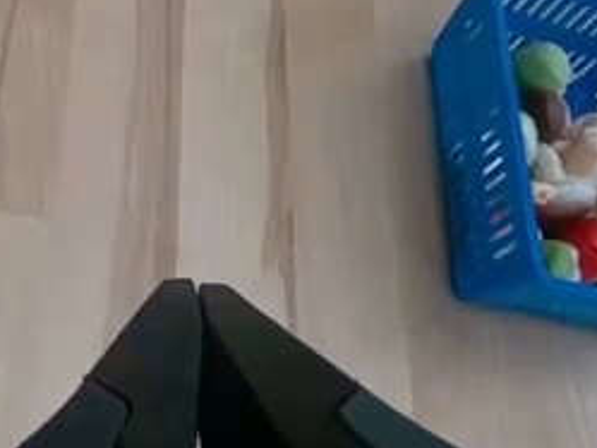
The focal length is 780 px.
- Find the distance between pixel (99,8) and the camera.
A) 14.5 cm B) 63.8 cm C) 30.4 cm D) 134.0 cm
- C
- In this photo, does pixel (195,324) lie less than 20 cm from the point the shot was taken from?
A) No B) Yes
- B
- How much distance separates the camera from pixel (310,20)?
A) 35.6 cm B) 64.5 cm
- A
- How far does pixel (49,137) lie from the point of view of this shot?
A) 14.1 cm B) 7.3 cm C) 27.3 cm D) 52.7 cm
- C
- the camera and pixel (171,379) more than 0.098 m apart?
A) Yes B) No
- B
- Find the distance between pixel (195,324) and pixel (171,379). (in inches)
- 0.6 in
